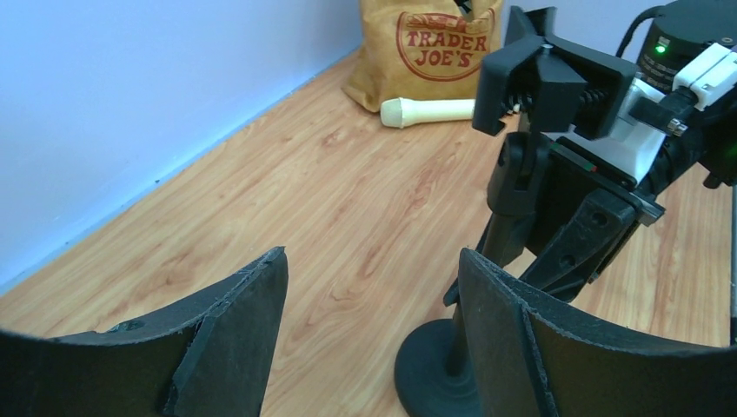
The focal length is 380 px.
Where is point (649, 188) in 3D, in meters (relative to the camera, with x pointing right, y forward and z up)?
(0.168, 0.227, 0.015)

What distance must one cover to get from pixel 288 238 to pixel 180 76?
11.71 inches

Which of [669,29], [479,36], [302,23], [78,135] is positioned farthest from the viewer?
[302,23]

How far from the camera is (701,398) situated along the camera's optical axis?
0.142 ft

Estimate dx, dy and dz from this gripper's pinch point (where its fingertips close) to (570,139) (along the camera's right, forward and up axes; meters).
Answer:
(0.113, 0.064, 0.059)

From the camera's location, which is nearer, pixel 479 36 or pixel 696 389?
pixel 696 389

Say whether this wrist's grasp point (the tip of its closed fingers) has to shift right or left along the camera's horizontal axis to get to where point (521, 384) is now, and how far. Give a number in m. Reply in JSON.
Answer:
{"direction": "right", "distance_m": 0.035}

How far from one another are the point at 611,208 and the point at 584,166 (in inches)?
1.12

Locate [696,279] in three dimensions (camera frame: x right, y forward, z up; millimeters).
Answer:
(366, 423, -77)

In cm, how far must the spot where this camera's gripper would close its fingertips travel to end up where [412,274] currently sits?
29.7

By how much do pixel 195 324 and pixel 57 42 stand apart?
511 millimetres

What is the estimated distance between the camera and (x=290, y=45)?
27.57 inches

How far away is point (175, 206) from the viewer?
525mm

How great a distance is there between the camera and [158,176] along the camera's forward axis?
577 mm

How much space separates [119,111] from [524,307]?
576 mm

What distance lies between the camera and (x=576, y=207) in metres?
0.216

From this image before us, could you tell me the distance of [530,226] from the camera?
243 millimetres

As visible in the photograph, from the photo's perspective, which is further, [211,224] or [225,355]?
[211,224]

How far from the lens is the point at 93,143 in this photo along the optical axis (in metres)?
0.483

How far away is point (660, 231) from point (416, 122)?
1.225 feet

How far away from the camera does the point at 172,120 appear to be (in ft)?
1.846

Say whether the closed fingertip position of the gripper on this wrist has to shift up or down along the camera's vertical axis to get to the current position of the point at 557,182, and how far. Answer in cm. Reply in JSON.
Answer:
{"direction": "up", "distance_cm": 3.4}

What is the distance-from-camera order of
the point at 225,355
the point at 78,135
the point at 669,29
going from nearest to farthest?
the point at 225,355 < the point at 669,29 < the point at 78,135

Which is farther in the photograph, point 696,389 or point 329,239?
point 329,239

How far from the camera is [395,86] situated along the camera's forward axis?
0.614m

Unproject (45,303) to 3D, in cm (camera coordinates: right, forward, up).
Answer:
(-37.7, 42.5, -10.5)

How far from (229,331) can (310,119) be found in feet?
1.992
